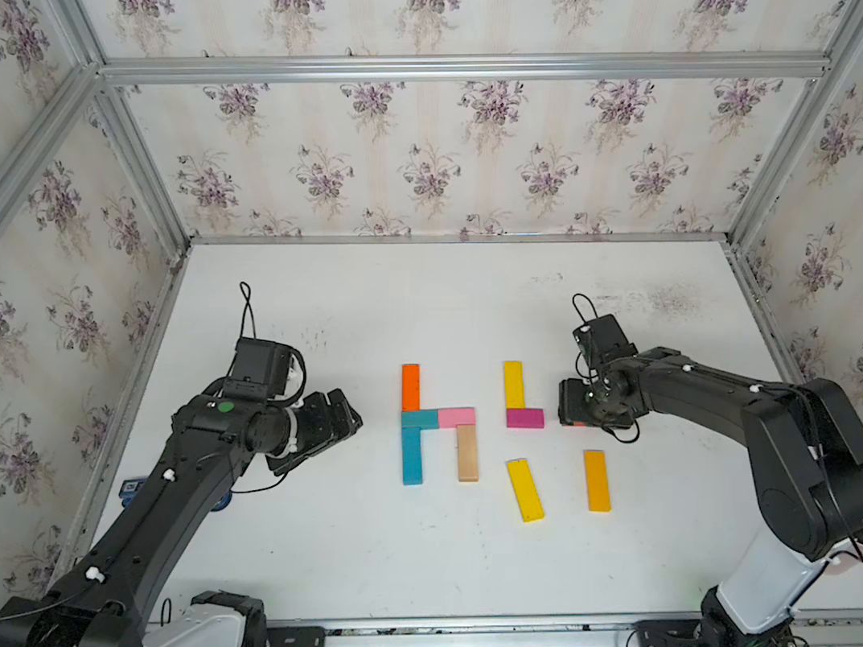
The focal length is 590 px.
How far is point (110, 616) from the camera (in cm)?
40.5
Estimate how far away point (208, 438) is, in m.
0.55
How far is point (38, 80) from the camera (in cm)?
84.6
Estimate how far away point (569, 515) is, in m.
0.87
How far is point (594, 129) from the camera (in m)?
1.09
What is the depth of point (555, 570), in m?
0.83
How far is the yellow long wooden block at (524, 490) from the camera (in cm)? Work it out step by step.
True size: about 9.5 cm
Opposite edges: (514, 458), (534, 522)
Size in pixels = sqrt((534 - 514)^2 + (522 - 458)^2) = 67 px
Distance from the camera = focal length * true size / size in pixels = 590 * 9.5 / 67 = 83.7 cm
